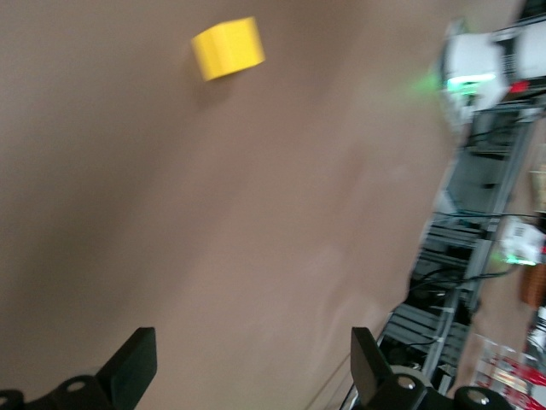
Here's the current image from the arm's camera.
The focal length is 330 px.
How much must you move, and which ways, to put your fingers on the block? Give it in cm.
Should be 4.3 cm left, 21.6 cm up and 20.8 cm forward.
